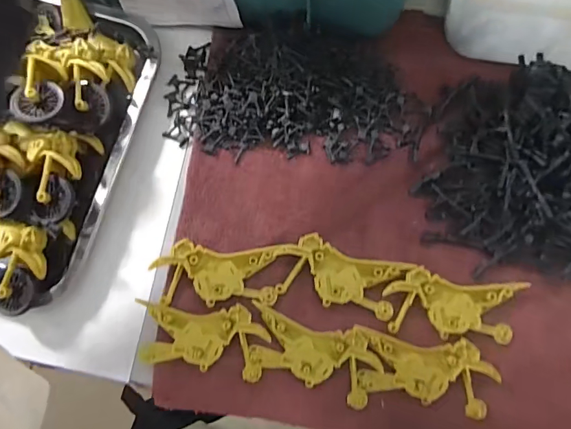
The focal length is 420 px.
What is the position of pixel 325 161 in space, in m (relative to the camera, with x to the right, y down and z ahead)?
(0.034, -0.044, 0.351)

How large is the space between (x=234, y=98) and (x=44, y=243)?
0.188 meters

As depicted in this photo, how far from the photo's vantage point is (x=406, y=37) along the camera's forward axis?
1.196 ft

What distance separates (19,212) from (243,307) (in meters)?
0.185

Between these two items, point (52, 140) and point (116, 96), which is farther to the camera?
point (116, 96)

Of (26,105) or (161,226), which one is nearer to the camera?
(26,105)

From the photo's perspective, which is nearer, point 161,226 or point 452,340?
point 452,340

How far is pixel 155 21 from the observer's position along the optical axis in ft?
1.211

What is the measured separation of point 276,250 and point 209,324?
7.8 cm

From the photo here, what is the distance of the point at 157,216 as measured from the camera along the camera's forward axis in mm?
357

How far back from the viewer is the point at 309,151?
13.86 inches

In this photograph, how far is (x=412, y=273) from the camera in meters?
0.322

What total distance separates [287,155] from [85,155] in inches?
6.79

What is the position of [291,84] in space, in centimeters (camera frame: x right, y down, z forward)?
(0.5, -10.8, 34.5)

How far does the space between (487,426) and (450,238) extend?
0.147 m

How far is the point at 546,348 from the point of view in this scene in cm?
32.4

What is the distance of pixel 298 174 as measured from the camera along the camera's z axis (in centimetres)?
35.0

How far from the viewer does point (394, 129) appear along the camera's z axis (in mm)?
352

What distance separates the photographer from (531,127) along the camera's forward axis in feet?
1.069

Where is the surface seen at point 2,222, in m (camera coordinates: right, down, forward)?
(-0.219, 0.006, 0.322)

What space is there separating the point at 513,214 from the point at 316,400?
0.210m
